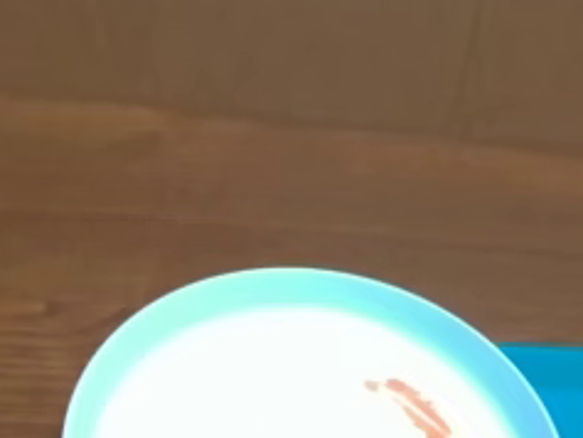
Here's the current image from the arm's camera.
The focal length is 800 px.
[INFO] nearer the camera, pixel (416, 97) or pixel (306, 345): Pixel (306, 345)
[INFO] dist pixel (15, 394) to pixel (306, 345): 5 in
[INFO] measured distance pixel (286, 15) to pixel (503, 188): 8 in
